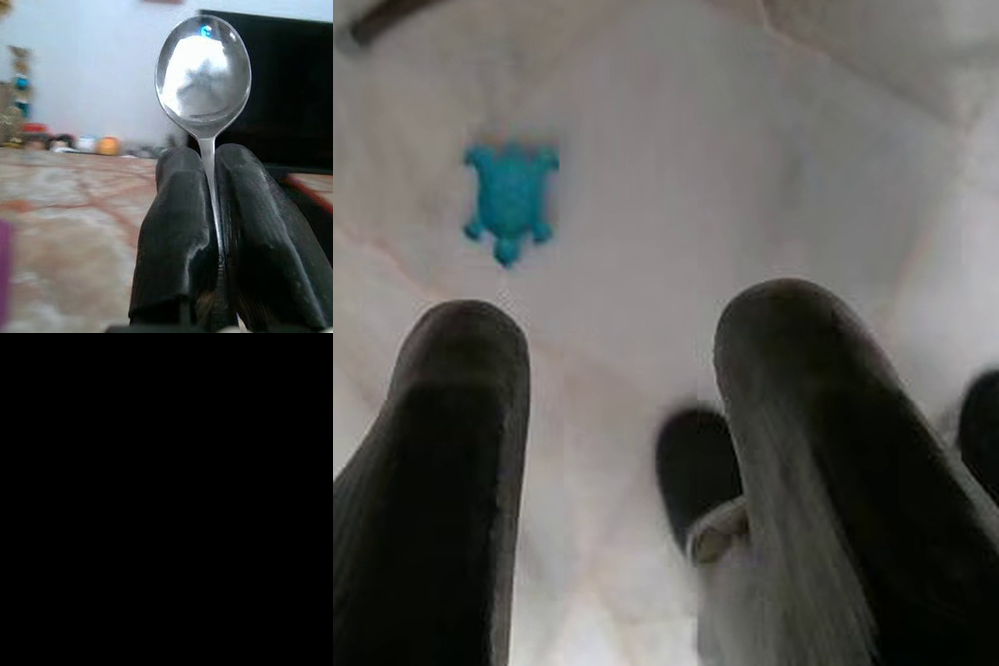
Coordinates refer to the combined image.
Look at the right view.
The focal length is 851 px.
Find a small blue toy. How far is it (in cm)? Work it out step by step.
Position in the image: (512, 195)
Edges: (511, 141), (511, 267)
Size in pixels = 267 - 141 = 126 px
Physical size ≈ 9.7 cm
Distance = focal length * physical size / size in pixels = 851 * 9.7 / 126 = 65.5 cm
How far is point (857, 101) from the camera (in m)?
0.640
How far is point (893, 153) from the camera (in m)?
0.638
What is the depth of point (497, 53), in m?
0.653
